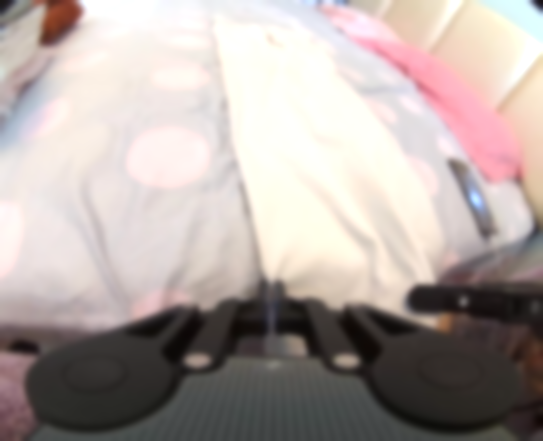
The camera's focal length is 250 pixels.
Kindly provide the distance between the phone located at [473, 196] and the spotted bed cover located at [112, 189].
51.7 cm
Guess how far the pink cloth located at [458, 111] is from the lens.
52.9 cm
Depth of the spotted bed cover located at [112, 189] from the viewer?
17.0 cm
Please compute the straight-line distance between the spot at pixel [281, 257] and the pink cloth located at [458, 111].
72.4 cm
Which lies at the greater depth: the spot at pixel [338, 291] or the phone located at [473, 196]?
the phone located at [473, 196]
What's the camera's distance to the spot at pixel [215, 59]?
32.0 cm
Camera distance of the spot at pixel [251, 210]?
19.4 cm
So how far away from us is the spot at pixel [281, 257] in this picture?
17.0 cm
